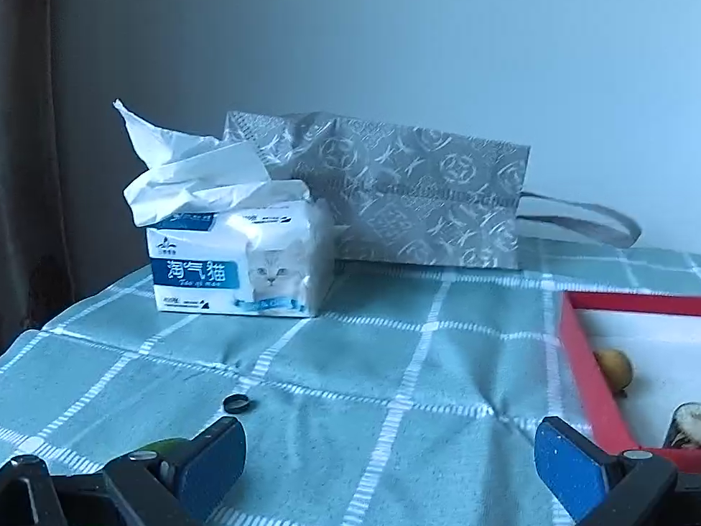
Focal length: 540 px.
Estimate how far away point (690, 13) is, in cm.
60.7
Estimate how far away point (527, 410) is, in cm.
28.9
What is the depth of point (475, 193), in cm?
48.6
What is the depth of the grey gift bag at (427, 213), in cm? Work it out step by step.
Real span ≈ 12.0 cm
Opposite edges: (420, 264), (439, 131)
Span in pixels = √((439 − 420)² + (264 − 131)²) = 134 px
Depth = focal length × real span ÷ span in pixels = 540 × 12.0 ÷ 134 = 48.4 cm
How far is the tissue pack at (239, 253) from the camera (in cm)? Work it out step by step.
Real span ≈ 7.7 cm
Opposite edges: (239, 210), (239, 314)
Span in pixels = 314 − 210 = 104 px
Depth = focal length × real span ÷ span in pixels = 540 × 7.7 ÷ 104 = 40.0 cm
